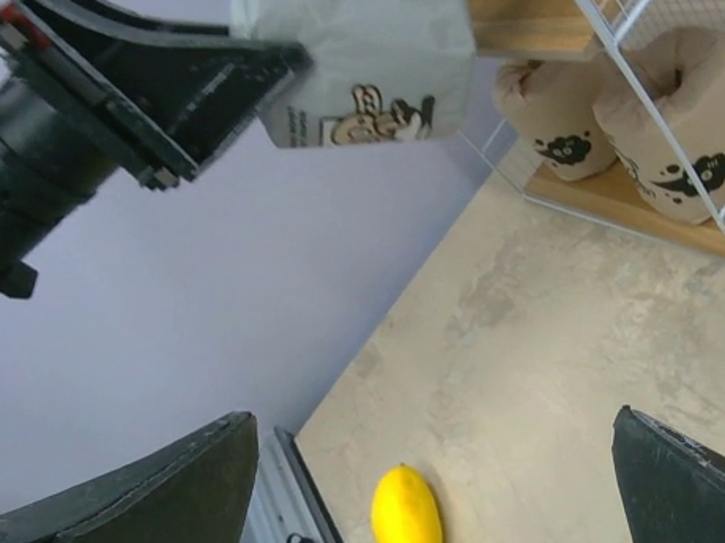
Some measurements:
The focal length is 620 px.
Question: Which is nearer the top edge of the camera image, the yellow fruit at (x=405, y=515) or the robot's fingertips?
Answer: The robot's fingertips.

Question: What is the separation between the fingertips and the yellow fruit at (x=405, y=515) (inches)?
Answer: 17.0 inches.

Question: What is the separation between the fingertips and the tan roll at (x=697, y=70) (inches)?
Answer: 16.1 inches.

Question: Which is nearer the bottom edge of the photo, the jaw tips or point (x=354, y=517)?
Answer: Point (x=354, y=517).

